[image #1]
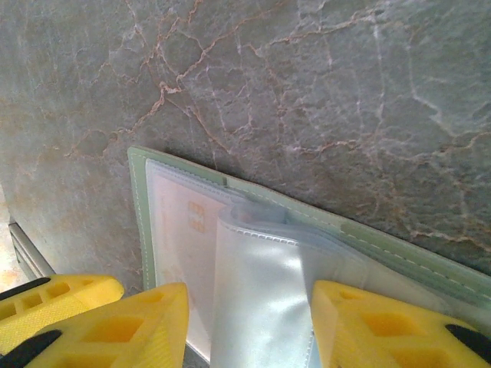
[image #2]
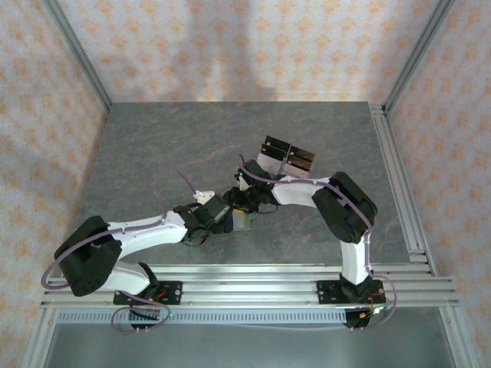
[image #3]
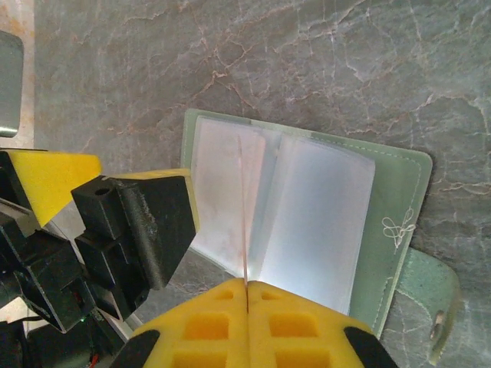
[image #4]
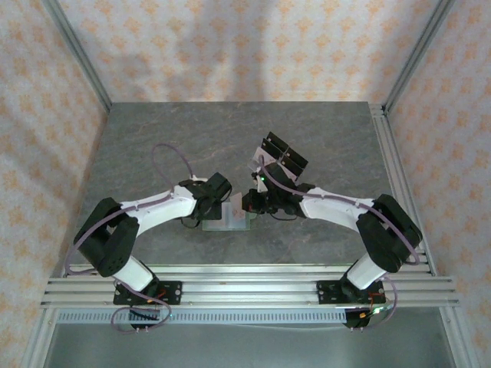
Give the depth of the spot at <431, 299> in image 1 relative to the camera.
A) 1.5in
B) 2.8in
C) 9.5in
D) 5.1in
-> B)
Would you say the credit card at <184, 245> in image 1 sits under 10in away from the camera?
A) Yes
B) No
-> A)
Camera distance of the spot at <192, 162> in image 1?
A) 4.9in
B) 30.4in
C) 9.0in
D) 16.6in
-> A)
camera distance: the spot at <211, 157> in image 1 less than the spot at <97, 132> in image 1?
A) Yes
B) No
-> A)
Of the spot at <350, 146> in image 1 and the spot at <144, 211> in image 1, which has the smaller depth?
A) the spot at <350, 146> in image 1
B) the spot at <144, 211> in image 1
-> A)
